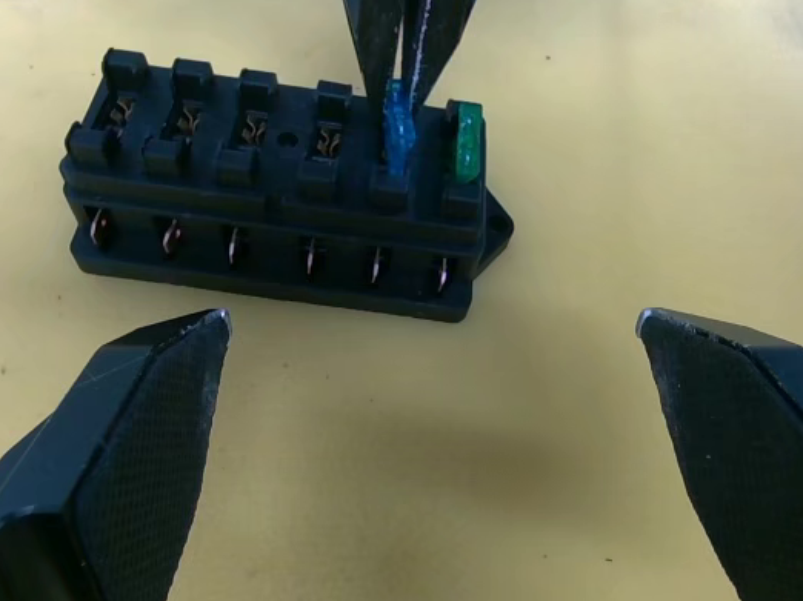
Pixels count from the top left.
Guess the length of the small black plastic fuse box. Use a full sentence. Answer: The estimate for the length of the small black plastic fuse box is 9.9 cm.
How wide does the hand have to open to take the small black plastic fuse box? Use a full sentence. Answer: From the image, the width of the small black plastic fuse box is estimated at 4.7 cm.
